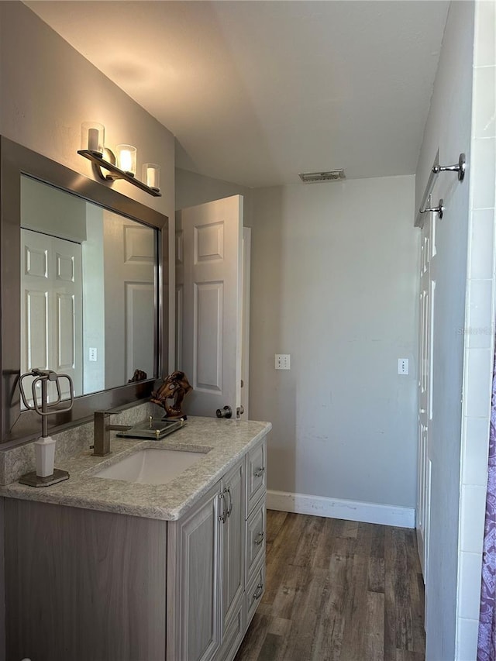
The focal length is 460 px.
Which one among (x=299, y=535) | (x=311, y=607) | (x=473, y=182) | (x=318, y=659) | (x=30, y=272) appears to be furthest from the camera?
(x=299, y=535)

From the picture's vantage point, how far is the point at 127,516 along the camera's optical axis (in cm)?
130

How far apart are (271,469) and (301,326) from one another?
1.09 meters

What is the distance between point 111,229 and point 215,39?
2.79ft

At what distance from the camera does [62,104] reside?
1671 mm

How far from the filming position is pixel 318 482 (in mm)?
3312

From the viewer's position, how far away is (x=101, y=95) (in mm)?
1909

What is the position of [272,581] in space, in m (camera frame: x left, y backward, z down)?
(-0.13, -2.45, 1.34)

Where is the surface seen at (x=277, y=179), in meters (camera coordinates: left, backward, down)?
(-0.21, -3.23, -1.07)

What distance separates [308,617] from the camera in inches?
85.0

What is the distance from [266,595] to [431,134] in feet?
7.74

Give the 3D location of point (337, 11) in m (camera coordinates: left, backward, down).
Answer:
(-0.29, -1.50, -1.04)

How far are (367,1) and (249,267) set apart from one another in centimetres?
210

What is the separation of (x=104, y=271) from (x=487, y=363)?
1.51 metres

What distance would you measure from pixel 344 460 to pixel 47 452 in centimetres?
231

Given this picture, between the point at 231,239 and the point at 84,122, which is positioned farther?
the point at 231,239

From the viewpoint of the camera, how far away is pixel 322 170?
303 cm

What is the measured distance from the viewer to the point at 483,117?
42.4 inches

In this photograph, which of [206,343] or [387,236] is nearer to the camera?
[206,343]

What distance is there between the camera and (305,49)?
1.71m

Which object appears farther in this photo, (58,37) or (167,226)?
(167,226)

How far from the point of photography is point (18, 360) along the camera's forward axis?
4.77 feet

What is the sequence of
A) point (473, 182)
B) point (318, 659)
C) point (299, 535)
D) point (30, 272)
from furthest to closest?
point (299, 535) > point (318, 659) > point (30, 272) > point (473, 182)
